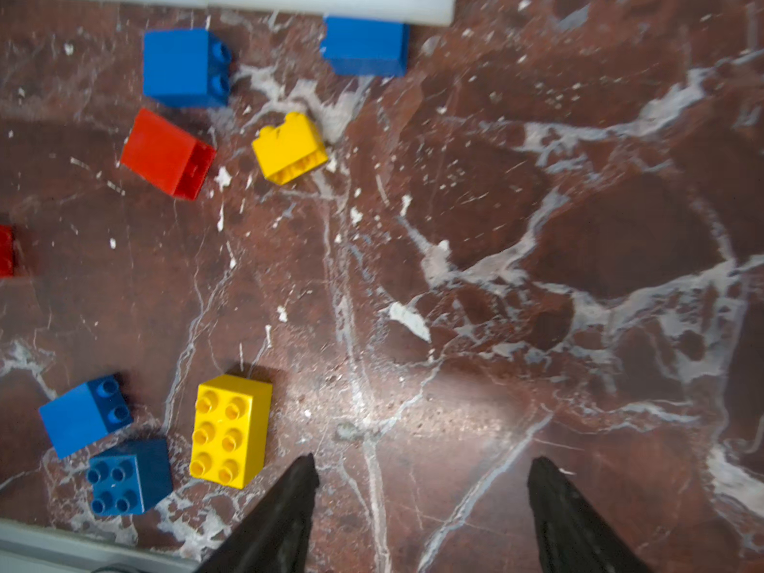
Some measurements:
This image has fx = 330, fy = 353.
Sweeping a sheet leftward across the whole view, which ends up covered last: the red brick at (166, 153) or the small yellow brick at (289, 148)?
the red brick
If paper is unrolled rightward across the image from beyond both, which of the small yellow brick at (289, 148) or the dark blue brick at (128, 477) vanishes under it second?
the small yellow brick
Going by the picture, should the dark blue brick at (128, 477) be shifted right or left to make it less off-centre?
right
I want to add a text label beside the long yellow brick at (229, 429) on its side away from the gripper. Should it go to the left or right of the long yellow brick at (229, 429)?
left
